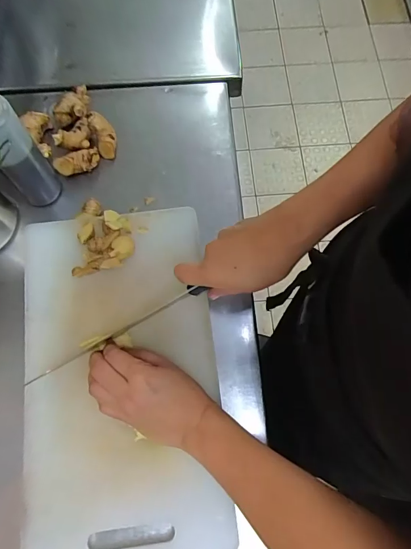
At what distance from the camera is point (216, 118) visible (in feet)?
1.73

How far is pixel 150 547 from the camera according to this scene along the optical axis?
1.206 ft

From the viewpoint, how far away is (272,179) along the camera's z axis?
142.5cm

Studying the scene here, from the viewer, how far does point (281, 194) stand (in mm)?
1415

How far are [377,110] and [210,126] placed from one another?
1.27 metres

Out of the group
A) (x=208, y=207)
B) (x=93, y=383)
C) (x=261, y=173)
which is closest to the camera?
(x=93, y=383)

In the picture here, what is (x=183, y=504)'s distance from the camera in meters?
0.38

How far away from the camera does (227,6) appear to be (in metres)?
0.59

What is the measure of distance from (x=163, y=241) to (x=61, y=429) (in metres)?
0.23

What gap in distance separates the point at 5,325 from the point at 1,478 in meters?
0.17

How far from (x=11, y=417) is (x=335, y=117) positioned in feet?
4.99

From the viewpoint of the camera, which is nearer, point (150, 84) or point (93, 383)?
point (93, 383)

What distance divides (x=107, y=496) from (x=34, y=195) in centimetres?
35.8

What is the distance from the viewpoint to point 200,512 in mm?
371

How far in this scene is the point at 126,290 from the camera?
0.43 m

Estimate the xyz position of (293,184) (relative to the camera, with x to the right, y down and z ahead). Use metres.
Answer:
(0.337, -0.341, 1.431)

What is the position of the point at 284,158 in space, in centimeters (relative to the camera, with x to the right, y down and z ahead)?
(30.7, -44.7, 145.2)

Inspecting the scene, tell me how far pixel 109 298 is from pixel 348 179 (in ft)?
0.92

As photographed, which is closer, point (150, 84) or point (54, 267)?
point (54, 267)

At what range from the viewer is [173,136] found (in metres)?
0.52

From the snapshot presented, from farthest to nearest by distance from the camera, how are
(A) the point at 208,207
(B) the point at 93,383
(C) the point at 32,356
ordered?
(A) the point at 208,207 → (C) the point at 32,356 → (B) the point at 93,383

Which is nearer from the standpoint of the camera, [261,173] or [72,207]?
[72,207]

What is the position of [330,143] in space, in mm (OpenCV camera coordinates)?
(491, -515, 1477)
